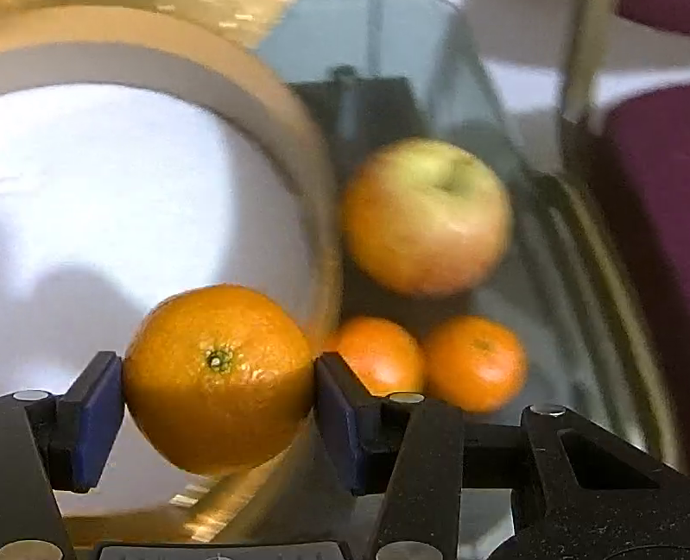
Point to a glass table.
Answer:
[395, 43]

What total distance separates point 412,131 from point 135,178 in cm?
20.3

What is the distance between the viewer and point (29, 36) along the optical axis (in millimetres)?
368

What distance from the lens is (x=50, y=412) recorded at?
0.10 meters

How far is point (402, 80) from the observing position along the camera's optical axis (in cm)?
48.8

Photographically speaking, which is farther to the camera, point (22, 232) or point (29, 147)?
point (29, 147)

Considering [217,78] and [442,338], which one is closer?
[442,338]

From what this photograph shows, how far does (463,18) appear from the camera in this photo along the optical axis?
1.778ft

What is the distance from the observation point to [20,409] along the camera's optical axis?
0.290 ft

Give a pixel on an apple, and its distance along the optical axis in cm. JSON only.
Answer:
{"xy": [425, 216], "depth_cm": 29.0}

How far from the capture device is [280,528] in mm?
278

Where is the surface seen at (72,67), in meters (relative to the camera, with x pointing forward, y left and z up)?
(0.389, 0.181, 0.143)

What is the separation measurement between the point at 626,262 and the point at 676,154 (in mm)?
92

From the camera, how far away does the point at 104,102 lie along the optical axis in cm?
39.4

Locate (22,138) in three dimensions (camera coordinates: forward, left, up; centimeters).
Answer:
(37.5, 20.9, 9.1)

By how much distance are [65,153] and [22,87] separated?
3.12 inches

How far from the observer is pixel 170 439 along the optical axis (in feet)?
0.42

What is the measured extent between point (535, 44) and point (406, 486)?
0.58 m

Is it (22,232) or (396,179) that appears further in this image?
(22,232)
